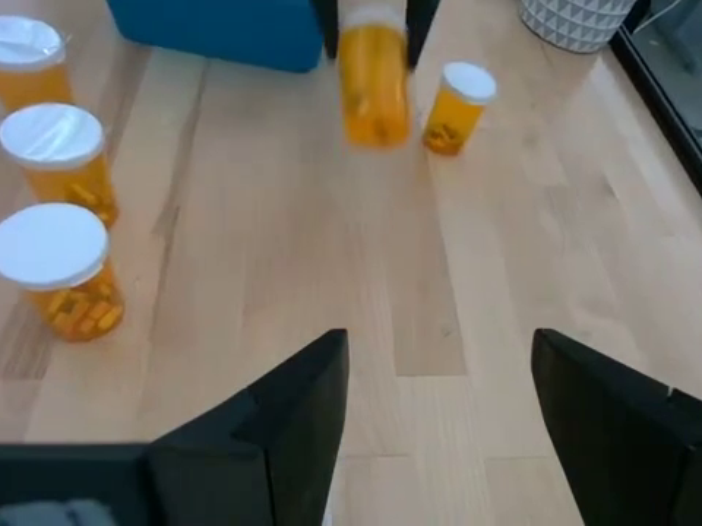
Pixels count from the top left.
In a coordinate system for this image where y increases upward, would the white cap at (48, 241) get a higher y value than the pale round cap at (51, 139)?
no

To protect a centred gripper from the white cap at (48, 241), on which side should a bumper pad go, left or right?
left

